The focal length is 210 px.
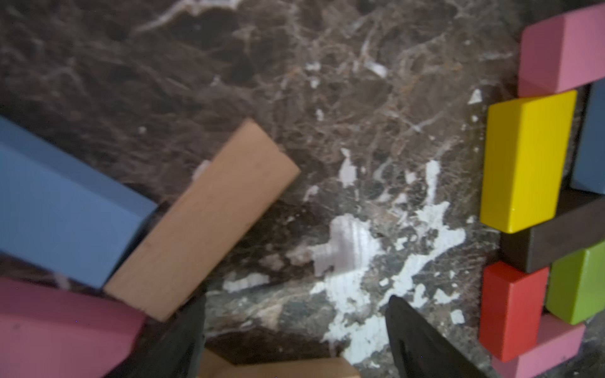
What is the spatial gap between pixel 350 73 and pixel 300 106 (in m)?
0.02

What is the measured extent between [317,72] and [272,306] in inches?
3.93

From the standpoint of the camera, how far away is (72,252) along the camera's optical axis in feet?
0.22

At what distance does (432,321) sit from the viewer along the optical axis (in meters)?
0.13

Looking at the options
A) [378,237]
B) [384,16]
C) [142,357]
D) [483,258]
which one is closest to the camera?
[142,357]

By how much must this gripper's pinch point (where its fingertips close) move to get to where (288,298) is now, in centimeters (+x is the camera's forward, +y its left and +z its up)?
(0.8, 0.4, 0.0)

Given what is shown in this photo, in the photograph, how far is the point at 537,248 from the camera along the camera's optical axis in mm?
114

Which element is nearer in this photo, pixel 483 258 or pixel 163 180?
pixel 163 180

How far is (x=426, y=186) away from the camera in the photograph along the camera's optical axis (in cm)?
10.6

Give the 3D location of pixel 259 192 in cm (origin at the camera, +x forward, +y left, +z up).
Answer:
(7.4, 1.3, -0.1)

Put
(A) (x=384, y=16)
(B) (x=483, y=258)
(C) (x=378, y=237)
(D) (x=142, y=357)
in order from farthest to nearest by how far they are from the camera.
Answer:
(B) (x=483, y=258), (C) (x=378, y=237), (A) (x=384, y=16), (D) (x=142, y=357)

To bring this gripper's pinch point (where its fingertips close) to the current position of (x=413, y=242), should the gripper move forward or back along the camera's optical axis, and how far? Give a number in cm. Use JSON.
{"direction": "forward", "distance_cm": 1.8}

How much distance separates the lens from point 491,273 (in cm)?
12.7

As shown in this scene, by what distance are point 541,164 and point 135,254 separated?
0.569 feet

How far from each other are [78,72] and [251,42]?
56 millimetres

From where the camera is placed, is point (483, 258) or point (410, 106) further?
point (483, 258)

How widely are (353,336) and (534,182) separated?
0.381 ft

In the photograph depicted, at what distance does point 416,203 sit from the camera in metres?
0.11

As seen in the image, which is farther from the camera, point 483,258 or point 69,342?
point 483,258

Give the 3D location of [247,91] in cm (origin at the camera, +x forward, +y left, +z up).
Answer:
(7.9, 1.8, 3.4)

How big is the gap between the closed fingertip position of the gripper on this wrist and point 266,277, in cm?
1.8

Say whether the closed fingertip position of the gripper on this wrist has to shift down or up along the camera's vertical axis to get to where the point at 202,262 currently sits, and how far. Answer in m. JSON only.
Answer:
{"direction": "up", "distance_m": 0.025}

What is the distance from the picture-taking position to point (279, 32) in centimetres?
7.6

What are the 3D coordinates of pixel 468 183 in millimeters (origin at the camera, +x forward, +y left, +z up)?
(111, -91, 2)

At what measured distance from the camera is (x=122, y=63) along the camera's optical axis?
0.07 m

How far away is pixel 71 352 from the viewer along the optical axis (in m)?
0.07

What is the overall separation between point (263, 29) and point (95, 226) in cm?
8.3
